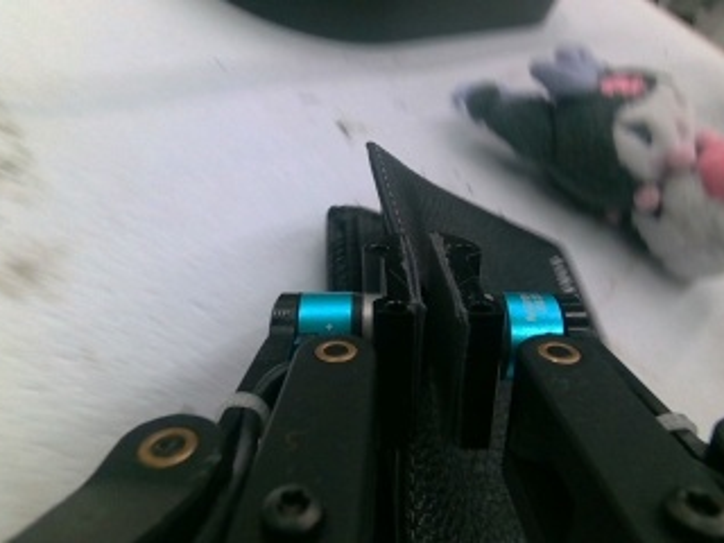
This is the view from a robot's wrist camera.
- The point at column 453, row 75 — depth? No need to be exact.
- Approximately 10 inches.
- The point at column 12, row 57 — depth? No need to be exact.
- Approximately 7 inches.
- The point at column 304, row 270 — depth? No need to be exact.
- Approximately 6 inches.
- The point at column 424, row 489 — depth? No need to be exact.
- Approximately 4 inches.
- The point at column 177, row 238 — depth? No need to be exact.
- Approximately 6 inches.
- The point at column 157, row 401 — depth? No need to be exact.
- Approximately 5 inches.
